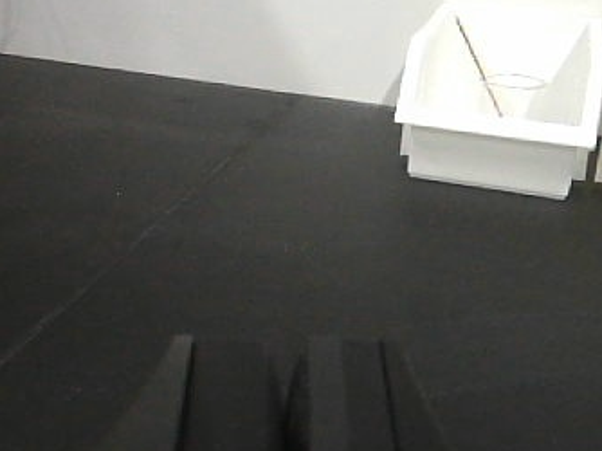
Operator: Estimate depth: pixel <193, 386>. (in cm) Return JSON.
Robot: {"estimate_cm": 10.2}
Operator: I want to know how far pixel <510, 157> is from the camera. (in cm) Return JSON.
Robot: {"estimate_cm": 70.4}
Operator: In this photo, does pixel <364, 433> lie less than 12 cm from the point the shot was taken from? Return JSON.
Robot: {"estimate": true}
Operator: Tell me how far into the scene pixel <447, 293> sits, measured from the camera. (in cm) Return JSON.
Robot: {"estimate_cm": 55.7}
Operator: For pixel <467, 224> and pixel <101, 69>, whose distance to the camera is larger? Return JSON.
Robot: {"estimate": "pixel <101, 69>"}
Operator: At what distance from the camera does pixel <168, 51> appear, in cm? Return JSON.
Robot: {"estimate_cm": 97.0}
